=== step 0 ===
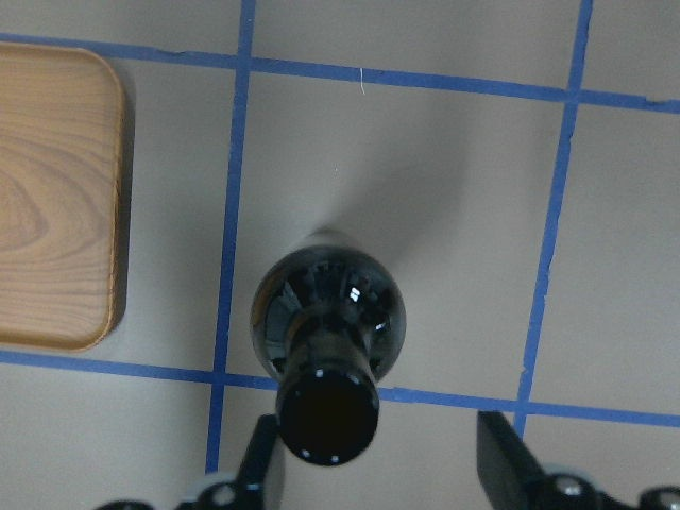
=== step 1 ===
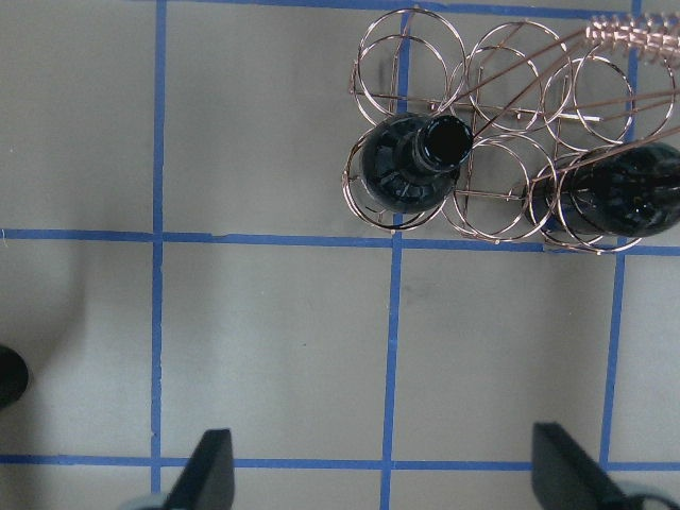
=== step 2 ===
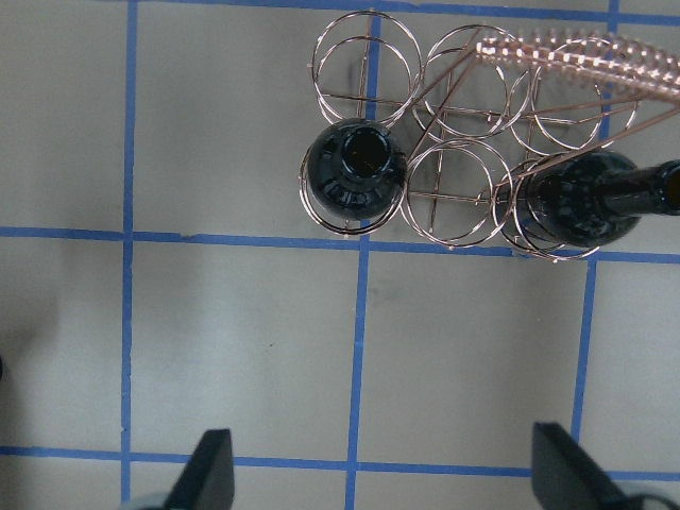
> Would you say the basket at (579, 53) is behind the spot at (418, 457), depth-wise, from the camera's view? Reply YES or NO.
NO.
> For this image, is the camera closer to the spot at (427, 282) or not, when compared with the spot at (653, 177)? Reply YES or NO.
NO.
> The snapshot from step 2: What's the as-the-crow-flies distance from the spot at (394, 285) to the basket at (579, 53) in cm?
Approx. 35.1 centimeters.
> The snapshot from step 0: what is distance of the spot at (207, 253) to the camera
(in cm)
Approx. 37.8 centimeters.
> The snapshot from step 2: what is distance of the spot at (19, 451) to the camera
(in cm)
Approx. 53.1 centimeters.
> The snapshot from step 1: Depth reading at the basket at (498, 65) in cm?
Approx. 50.0 centimeters.
